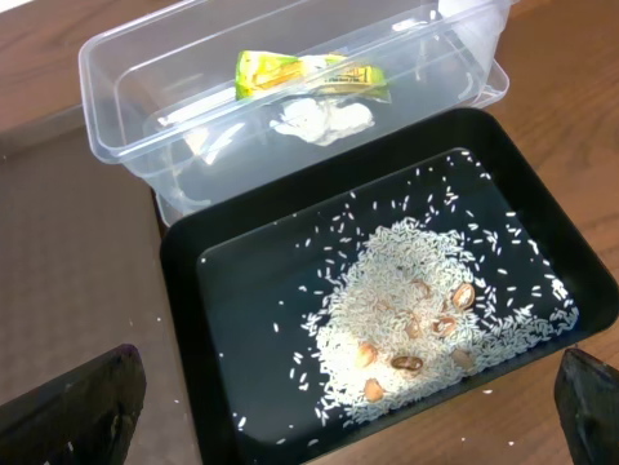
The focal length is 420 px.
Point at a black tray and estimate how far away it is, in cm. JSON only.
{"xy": [237, 257], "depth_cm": 33.1}
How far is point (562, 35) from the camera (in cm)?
38.7
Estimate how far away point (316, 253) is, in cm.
32.3
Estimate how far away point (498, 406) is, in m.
0.26
